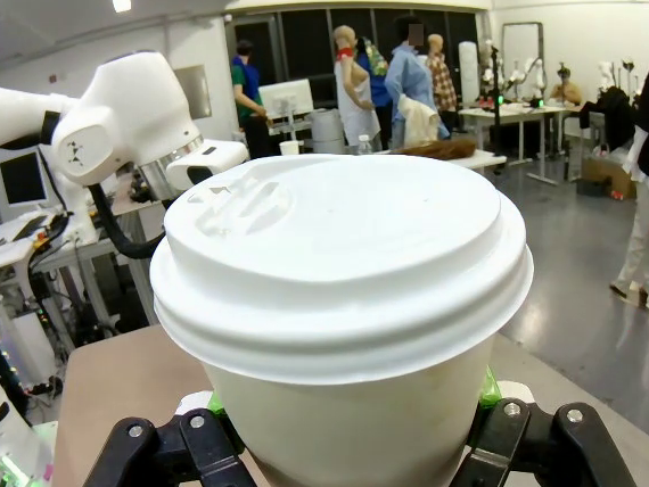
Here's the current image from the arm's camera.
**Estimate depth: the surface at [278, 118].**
Around 4974 mm

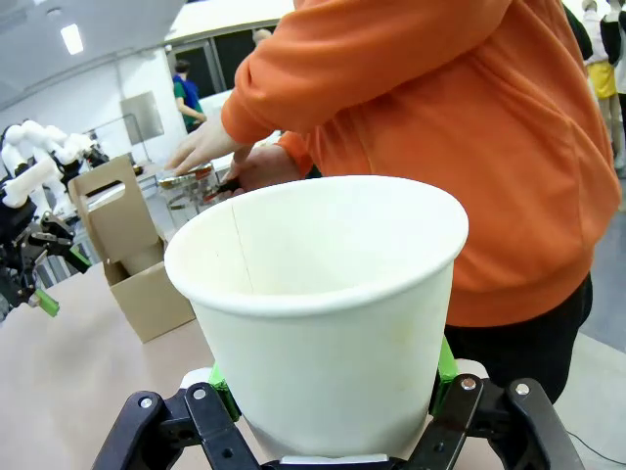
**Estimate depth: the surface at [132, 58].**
Around 4868 mm

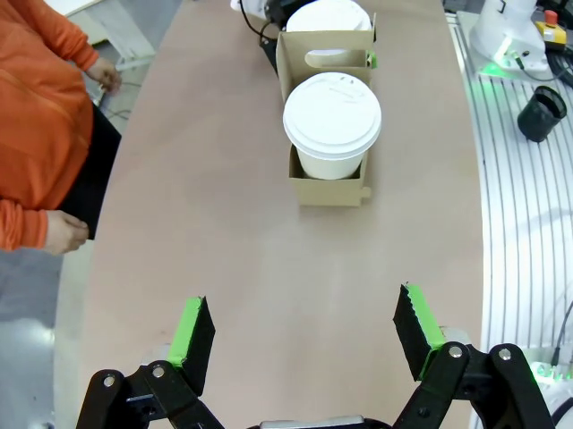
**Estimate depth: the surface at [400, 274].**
Around 398 mm

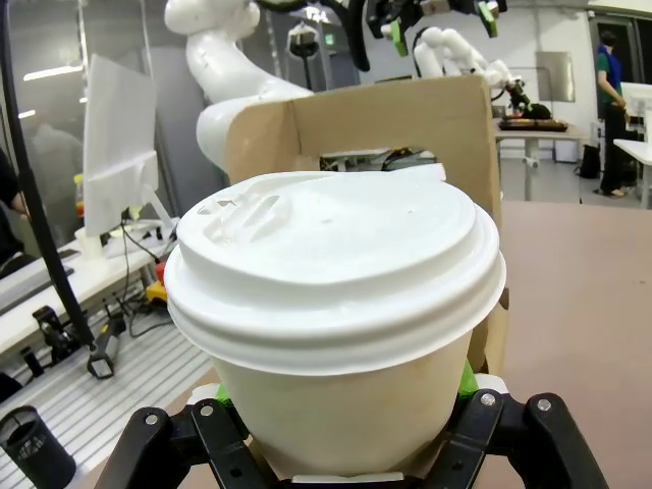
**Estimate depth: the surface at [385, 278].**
Around 64 mm

